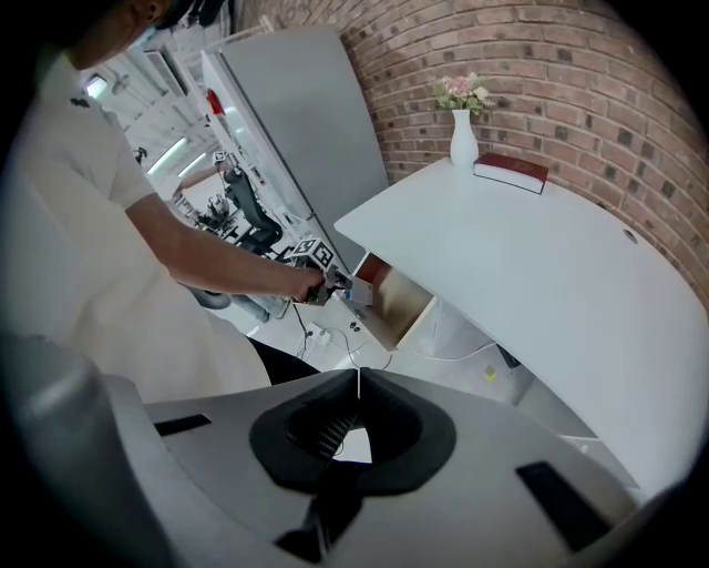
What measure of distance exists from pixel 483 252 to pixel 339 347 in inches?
41.82

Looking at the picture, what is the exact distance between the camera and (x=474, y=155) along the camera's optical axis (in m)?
0.424

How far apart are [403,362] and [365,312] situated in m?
0.570

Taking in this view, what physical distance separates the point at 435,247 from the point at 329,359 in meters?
1.053

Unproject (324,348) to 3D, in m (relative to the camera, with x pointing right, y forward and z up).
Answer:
(-0.219, 1.172, -0.471)

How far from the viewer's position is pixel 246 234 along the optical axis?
58.98 inches

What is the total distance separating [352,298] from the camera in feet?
1.789

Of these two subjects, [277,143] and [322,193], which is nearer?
[277,143]

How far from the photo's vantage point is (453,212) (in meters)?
0.357

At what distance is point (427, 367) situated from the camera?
0.855 meters

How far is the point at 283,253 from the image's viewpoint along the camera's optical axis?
2007mm

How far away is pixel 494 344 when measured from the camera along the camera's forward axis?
76.6 centimetres

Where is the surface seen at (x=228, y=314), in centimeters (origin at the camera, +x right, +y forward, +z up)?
(-166.4, 190.4, -39.5)

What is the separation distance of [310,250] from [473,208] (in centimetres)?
41.2

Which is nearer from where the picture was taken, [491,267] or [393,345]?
[491,267]

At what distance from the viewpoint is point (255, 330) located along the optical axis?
1.567 meters

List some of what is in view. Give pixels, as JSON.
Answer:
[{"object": "vase", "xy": [463, 137]}]

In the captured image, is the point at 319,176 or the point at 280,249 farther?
the point at 280,249
